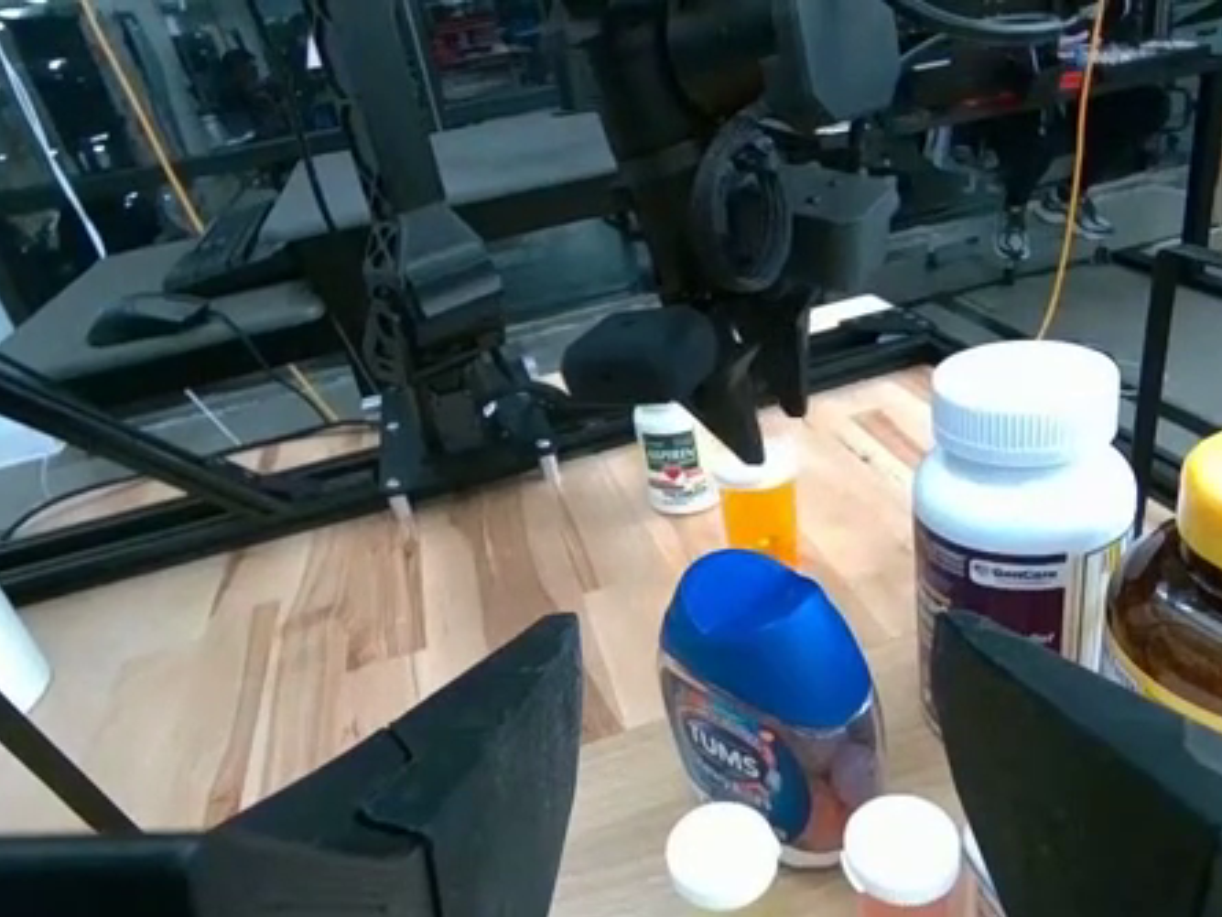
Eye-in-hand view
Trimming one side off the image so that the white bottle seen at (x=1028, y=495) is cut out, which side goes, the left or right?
right
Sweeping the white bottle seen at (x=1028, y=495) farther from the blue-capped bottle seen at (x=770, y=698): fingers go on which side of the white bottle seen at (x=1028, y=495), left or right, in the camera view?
left
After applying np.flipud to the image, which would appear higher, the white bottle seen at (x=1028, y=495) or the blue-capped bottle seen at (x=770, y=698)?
the blue-capped bottle
